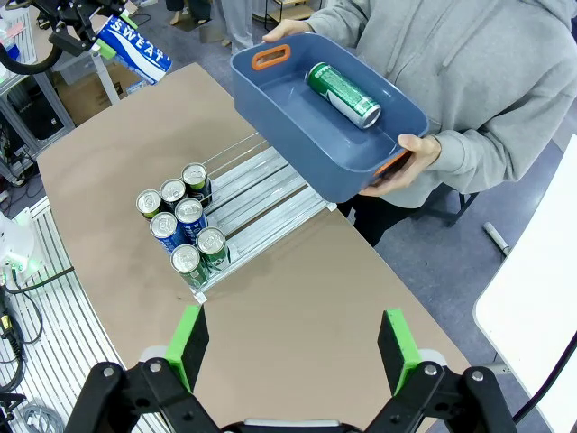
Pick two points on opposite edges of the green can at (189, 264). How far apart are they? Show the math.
True size ≈ 4.6 cm
Opposite edges: (180, 274), (199, 256)
Apparent size = sqrt((199 - 180)^2 + (274 - 256)^2) = 26 px
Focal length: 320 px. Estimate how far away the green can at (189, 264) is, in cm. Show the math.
Distance = focal length * true size / apparent size = 320 * 4.6 / 26 = 56.6 cm
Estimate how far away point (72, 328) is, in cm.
70.9
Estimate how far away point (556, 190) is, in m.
0.875
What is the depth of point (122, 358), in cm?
58.4
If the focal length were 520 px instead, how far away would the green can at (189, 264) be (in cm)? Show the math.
Distance = focal length * true size / apparent size = 520 * 4.6 / 26 = 92.0 cm
